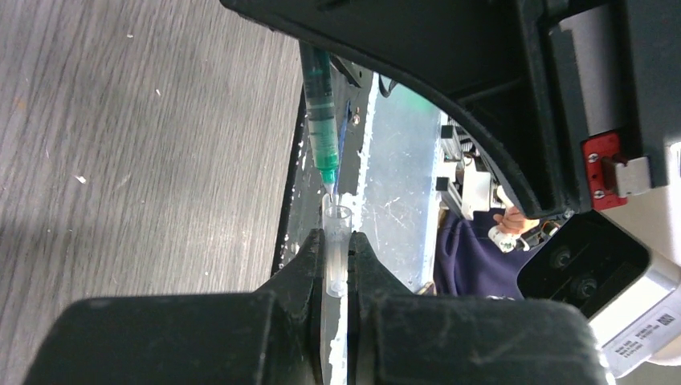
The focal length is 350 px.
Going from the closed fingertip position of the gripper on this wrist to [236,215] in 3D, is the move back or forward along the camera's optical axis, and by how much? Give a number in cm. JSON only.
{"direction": "forward", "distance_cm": 5.2}

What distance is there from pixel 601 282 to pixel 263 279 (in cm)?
18.1

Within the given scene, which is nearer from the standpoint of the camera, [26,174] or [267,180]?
[26,174]

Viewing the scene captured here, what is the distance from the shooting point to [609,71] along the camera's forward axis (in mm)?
78

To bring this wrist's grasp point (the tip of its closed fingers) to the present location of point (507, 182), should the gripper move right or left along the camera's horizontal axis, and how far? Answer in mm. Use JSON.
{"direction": "right", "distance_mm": 48}

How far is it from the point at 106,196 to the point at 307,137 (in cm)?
15.5

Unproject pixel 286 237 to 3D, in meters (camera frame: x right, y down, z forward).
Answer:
(-0.039, 0.031, 0.249)

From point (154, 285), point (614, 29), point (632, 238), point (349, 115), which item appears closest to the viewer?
point (614, 29)

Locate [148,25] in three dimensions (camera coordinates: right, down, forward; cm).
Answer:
(-8.1, -7.2, 14.5)

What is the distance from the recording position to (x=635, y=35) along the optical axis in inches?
2.77

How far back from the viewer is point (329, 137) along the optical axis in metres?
0.123

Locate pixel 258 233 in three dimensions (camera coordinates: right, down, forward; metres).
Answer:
(-0.052, 0.025, 0.220)

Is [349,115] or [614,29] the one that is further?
[349,115]

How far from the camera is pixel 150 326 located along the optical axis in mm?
32

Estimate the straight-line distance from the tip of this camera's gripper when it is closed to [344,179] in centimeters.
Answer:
17.5

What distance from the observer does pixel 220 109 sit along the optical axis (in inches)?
7.29

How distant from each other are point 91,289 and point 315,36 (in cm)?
12.4

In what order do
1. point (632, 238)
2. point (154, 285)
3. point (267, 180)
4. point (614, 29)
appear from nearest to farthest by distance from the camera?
point (614, 29) → point (632, 238) → point (154, 285) → point (267, 180)

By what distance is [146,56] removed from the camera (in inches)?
5.73

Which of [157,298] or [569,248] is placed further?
[569,248]

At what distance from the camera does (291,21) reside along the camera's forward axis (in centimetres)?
10.1

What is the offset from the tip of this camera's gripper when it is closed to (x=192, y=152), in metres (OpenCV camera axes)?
(-0.071, -0.039, 0.021)

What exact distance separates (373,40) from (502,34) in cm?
3.4

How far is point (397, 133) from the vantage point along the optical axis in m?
0.462

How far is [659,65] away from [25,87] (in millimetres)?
172

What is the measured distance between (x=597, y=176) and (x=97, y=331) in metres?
0.104

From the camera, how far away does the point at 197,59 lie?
0.170 meters
